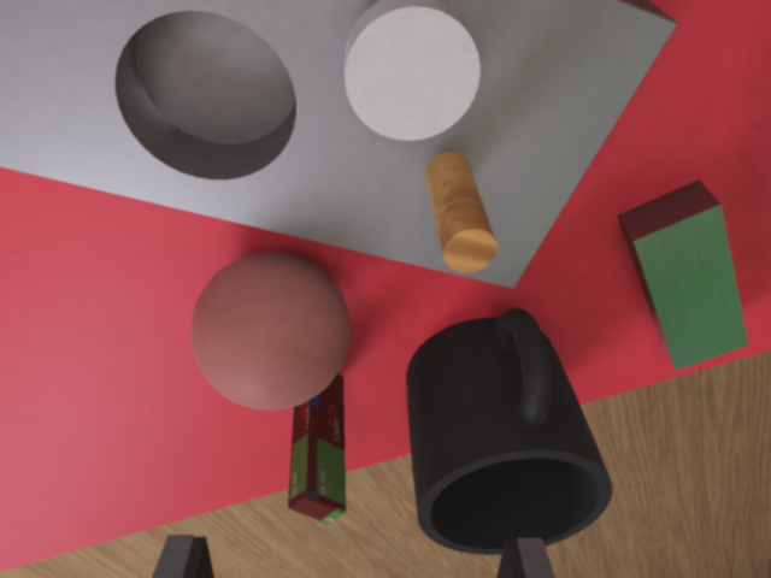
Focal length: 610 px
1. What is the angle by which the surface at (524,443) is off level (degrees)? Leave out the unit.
89
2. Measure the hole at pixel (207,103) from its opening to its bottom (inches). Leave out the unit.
0.9
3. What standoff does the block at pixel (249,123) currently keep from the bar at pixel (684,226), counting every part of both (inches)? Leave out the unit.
1.4
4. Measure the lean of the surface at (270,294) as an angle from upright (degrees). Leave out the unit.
22
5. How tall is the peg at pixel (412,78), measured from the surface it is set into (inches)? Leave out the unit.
0.5
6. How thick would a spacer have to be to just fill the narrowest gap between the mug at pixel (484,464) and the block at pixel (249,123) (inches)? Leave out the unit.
0.4
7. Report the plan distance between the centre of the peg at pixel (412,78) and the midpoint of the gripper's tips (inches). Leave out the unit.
2.1
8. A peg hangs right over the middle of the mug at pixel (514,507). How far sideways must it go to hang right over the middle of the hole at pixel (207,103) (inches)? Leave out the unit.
6.8
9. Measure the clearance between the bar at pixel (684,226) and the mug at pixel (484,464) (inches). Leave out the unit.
1.7
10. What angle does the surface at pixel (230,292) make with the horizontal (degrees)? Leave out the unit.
76
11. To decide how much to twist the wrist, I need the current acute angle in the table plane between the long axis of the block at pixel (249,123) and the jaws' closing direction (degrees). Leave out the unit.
17
